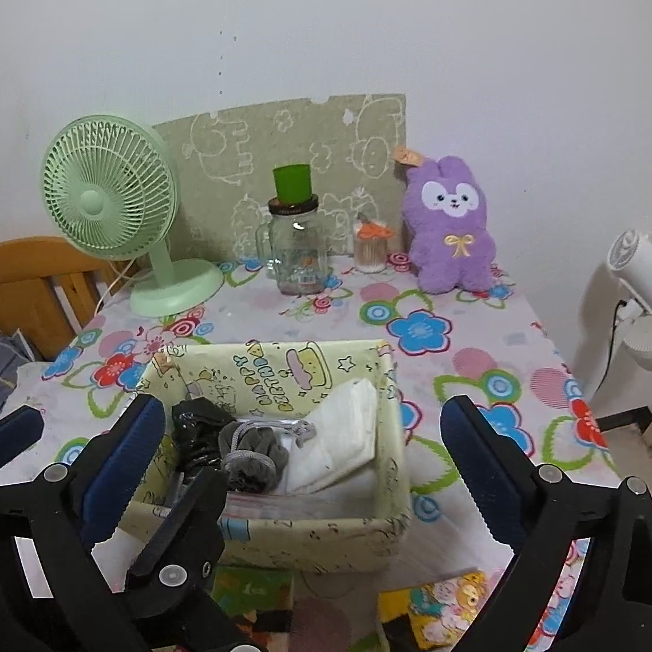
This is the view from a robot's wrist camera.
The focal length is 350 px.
Q1. teleop here, will the green lid near 293,180 fit between the pads at 2 cm open? Answer yes or no.
A1. No

Q2. Which is closer to the camera if you compare the green desk fan near 111,190 and the yellow cartoon-print fabric box near 255,379? Reply in plain English.
A2. The yellow cartoon-print fabric box is in front.

Q3. For the log: distance between the purple plush near 452,250 and the green lid near 293,180? Report lengths in centimeters. Reply in plain English.
A3. About 24 cm apart.

